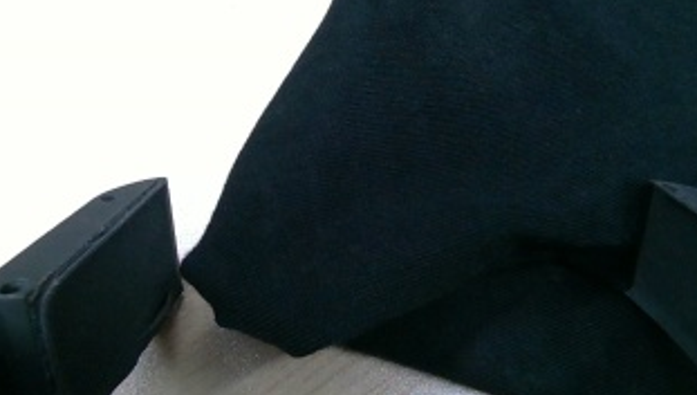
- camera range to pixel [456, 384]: 8.4 centimetres
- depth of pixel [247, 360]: 9.6 centimetres
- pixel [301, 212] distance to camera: 8.6 centimetres
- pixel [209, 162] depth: 11.5 centimetres
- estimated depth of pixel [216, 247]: 8.5 centimetres
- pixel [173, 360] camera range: 9.4 centimetres
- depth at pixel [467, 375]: 8.4 centimetres
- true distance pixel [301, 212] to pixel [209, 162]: 4.0 centimetres
